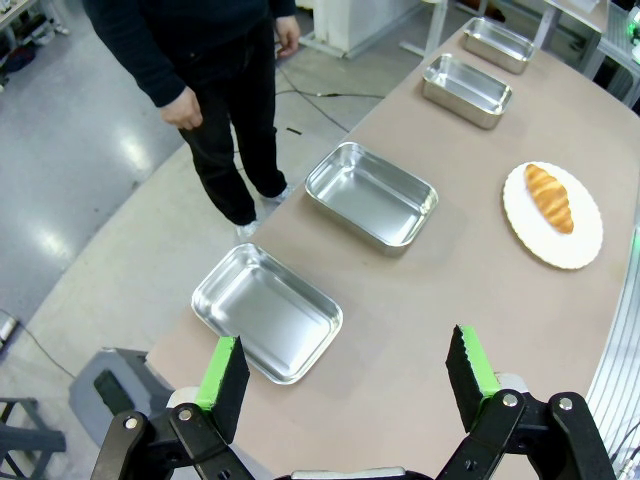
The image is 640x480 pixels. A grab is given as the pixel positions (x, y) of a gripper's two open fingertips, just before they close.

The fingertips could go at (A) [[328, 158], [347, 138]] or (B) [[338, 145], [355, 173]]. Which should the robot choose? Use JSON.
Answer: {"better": "B", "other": "finger_hits_object"}

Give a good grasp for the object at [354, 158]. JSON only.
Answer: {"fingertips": [[333, 237], [351, 212]]}

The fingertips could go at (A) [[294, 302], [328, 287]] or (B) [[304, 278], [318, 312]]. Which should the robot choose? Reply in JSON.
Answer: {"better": "A", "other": "slips"}

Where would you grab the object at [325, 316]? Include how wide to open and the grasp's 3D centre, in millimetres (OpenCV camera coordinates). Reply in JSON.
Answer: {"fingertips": [[262, 283], [287, 254]], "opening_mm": 56, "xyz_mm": [-64, 33, 515]}

